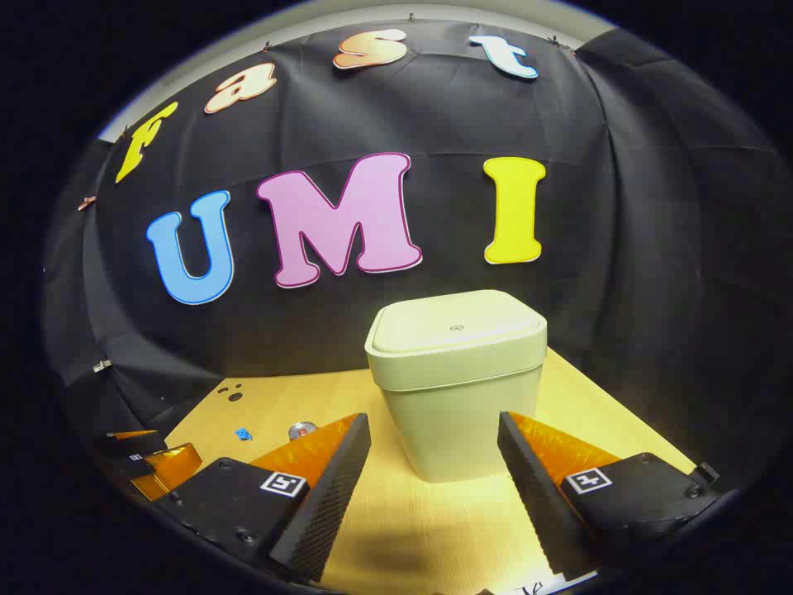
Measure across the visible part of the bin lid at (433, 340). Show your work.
Actual span ≈ 18.7 cm
Opposite edges: (367, 351), (546, 324)
Apparent span = √((546 − 367)² + (351 − 324)²) = 181 px
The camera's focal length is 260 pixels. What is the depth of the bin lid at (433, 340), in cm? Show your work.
Distance = focal length × actual span ÷ apparent span = 260 × 18.7 ÷ 181 = 26.9 cm
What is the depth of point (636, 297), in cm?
57.4
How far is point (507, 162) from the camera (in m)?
0.507
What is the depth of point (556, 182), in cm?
54.1
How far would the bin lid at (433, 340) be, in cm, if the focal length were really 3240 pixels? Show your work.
Distance = focal length × actual span ÷ apparent span = 3240 × 18.7 ÷ 181 = 334.7 cm
